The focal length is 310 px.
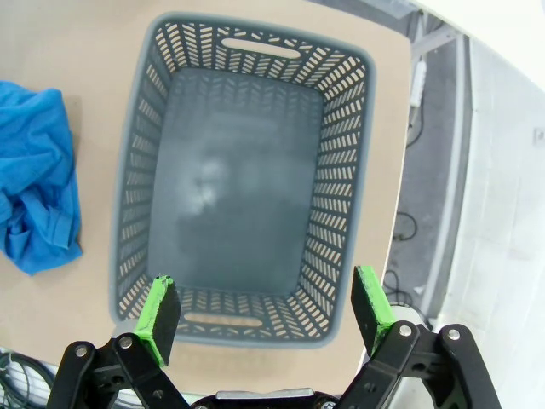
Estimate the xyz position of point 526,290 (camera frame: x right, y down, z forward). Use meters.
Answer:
(1.189, 0.380, 1.082)

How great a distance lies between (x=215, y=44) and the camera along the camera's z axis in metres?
0.316

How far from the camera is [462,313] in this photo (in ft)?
4.817

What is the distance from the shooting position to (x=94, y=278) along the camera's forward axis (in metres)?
0.365

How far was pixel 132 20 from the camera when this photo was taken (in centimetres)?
35.2

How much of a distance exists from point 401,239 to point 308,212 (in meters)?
1.253

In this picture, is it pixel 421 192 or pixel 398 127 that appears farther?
pixel 421 192

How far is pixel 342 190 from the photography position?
33.8 cm

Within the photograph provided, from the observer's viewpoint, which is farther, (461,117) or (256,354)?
(461,117)

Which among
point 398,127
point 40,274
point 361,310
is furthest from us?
point 398,127

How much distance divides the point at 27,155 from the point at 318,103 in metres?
0.401

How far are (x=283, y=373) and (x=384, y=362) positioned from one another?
1.367 feet

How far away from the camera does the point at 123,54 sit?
0.355 metres

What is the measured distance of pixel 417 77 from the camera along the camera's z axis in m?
1.476

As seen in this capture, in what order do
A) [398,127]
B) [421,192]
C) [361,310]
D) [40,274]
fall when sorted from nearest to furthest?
[361,310], [40,274], [398,127], [421,192]

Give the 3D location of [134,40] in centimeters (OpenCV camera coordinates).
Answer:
(-19.7, -23.7, 35.6)

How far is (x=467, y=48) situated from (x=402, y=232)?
1296mm

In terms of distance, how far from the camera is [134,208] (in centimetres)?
30.1

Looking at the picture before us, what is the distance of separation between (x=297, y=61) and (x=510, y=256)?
1.502 meters

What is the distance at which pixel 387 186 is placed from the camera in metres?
0.457

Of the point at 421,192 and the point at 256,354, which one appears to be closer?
the point at 256,354

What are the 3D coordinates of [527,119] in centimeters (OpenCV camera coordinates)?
(127.0, -45.5, 113.9)

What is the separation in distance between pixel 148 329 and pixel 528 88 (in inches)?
71.72
